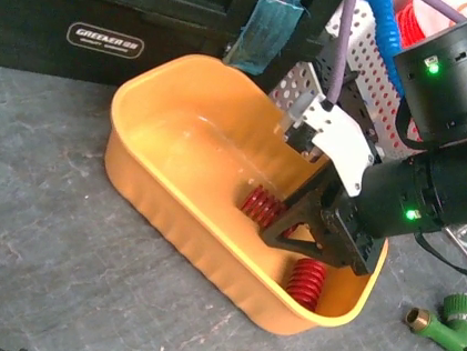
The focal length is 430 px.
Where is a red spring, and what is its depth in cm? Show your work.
Position in the image: (259, 204)
Edge pixels: (253, 219), (272, 196)
Apparent span = √((272 − 253)² + (219 − 196)²) = 30 px
Physical span ≈ 2.8 cm
Depth = focal length × physical span ÷ apparent span = 430 × 2.8 ÷ 30 = 40.1 cm
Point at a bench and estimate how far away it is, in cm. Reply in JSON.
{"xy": [47, 258], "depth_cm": 29.7}
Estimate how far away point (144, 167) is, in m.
0.30
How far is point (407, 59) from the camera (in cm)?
25.8
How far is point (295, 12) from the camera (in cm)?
37.0
